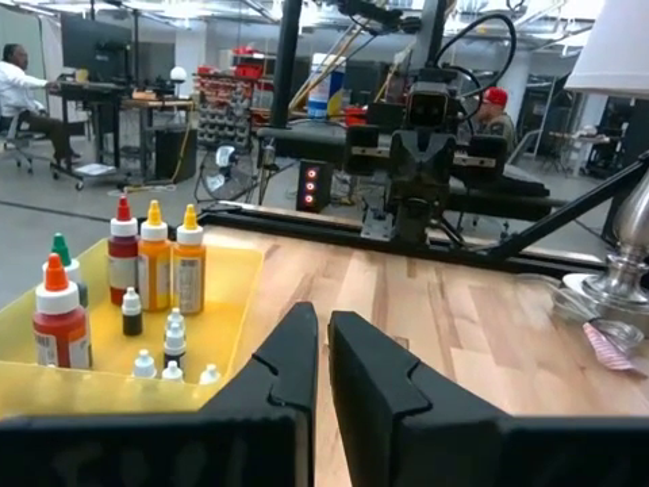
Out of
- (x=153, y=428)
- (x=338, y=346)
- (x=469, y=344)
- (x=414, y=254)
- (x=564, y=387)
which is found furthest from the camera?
(x=414, y=254)

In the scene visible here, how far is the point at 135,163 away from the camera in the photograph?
383.7cm

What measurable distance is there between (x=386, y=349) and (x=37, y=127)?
443.9 centimetres

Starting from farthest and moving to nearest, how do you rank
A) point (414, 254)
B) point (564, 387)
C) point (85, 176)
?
1. point (85, 176)
2. point (414, 254)
3. point (564, 387)

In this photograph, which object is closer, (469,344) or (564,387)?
(564,387)

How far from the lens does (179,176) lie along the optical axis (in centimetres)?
369.4

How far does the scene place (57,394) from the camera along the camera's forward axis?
0.27m

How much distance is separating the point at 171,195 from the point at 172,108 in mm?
940

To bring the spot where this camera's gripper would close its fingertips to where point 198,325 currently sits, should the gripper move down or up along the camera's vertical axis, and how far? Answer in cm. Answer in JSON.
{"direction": "down", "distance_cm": 7.0}

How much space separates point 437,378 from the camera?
0.229 ft

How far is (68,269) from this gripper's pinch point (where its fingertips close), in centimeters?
31.2

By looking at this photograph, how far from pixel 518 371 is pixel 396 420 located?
0.48 meters

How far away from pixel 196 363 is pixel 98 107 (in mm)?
3819

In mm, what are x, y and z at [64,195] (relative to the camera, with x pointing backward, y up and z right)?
(-2933, 340, -1838)

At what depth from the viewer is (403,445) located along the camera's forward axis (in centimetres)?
6.0

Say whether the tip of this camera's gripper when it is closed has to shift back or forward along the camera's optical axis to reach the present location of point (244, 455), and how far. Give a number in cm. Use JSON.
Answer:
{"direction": "back", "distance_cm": 7.5}

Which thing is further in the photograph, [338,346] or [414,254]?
[414,254]

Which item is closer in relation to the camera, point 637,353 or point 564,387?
point 564,387

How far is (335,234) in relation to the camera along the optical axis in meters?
0.80

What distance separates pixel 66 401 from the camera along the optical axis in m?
0.28

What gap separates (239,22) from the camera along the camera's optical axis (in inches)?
147.68

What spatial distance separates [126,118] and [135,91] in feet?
1.10

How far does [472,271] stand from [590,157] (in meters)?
3.41

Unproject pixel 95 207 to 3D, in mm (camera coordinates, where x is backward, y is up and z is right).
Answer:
(-2790, 239, -1528)

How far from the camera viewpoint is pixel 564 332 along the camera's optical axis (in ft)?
1.90

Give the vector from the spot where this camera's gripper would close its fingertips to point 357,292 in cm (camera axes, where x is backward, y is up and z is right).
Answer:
(-49.8, -4.8, 4.3)

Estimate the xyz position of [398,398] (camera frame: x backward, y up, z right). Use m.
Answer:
(-0.064, -0.022, 0.010)
